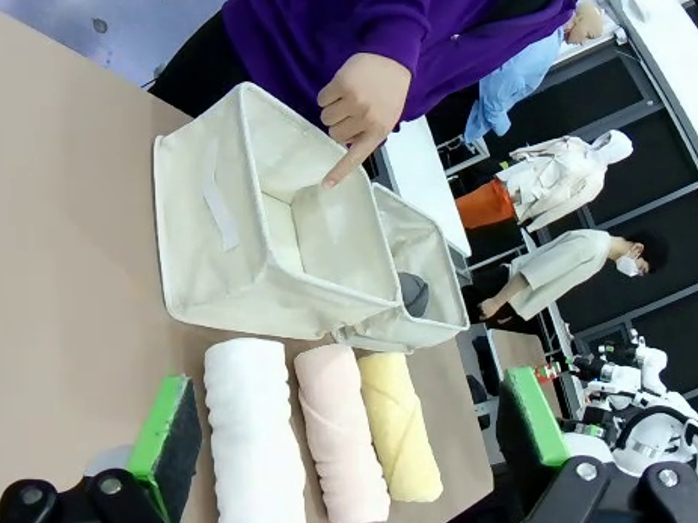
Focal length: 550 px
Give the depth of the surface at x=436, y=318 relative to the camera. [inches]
38.8

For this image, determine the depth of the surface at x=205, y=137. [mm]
548

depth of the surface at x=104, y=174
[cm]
49.9

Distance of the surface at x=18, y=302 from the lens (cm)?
36.8

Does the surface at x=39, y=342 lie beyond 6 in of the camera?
yes

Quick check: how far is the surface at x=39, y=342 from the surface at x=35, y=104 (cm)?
22.8

